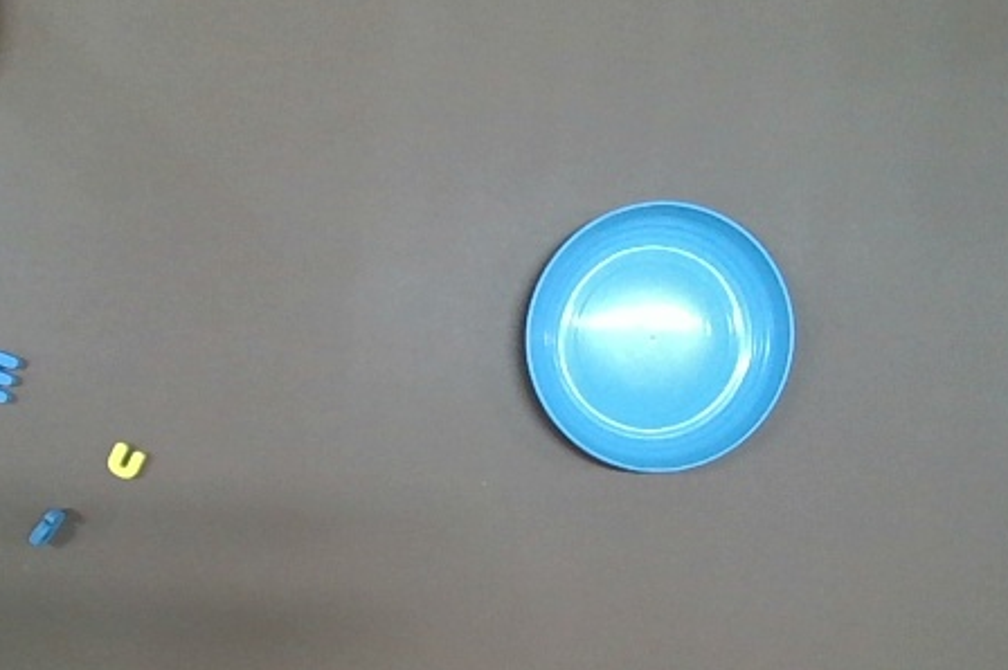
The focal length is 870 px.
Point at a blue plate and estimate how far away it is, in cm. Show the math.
Position in the image: (660, 311)
Edges: (660, 203), (660, 471)
Size in the image = 471 - 203 = 268 px
Actual size ≈ 19.6 cm
Distance = focal length × actual size / size in the image = 870 × 19.6 / 268 = 63.6 cm
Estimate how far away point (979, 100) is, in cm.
64.6
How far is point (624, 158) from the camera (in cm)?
65.0
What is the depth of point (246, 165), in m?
0.65
